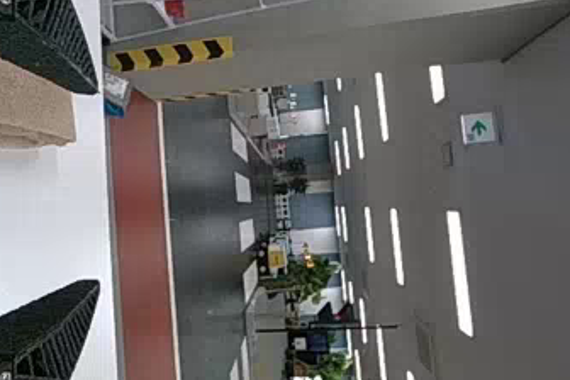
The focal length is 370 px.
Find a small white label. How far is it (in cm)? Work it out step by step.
Pixel: (477, 122)
Edge pixels: (477, 115), (480, 143)
Span in pixels = √((480 − 477)² + (143 − 115)²) = 28 px
True span ≈ 22.5 cm
Depth = focal length × true span ÷ span in pixels = 370 × 22.5 ÷ 28 = 297.3 cm
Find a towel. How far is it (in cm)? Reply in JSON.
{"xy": [5, 109], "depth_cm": 34.2}
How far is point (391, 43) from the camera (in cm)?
231.5
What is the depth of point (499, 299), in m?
3.07
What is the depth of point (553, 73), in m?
2.22
